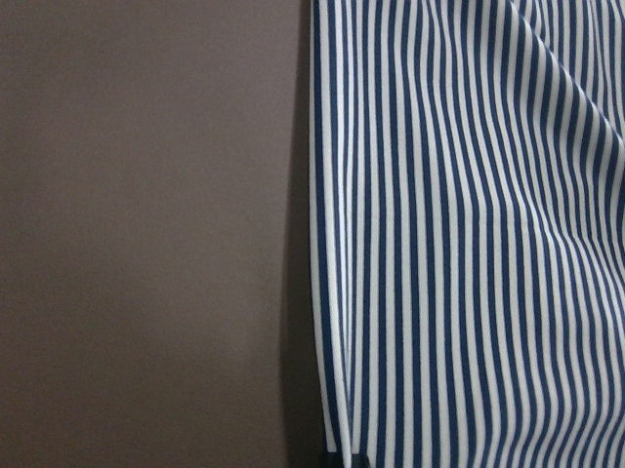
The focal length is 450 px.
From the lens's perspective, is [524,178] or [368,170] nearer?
[368,170]

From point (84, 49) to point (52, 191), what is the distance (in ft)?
0.171

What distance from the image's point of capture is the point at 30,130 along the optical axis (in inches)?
5.82

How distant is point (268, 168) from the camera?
0.170 metres

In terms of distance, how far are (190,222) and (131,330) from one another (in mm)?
40

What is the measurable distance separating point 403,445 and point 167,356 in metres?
0.094

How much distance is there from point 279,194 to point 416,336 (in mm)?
80

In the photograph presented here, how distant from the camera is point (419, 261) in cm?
19.4

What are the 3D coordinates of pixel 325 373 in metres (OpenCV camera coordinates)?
(0.004, 0.048, 0.157)

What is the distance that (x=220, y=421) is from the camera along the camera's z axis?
15.0 cm

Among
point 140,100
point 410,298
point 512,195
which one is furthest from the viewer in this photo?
point 512,195

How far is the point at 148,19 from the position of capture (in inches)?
6.57

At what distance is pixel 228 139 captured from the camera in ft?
0.550

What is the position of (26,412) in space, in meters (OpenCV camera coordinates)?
(-0.085, 0.052, 0.134)

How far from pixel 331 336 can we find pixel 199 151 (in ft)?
0.267

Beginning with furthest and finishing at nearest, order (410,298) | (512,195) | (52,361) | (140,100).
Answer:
(512,195) → (410,298) → (140,100) → (52,361)

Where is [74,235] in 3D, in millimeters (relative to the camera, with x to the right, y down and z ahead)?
(-77, 0, 146)

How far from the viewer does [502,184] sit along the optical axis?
0.710ft

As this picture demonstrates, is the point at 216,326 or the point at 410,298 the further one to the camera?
the point at 410,298

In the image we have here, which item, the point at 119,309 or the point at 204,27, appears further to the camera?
the point at 204,27

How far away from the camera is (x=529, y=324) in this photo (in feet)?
0.673

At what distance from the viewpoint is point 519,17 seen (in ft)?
0.756

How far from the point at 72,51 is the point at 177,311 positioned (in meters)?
0.097
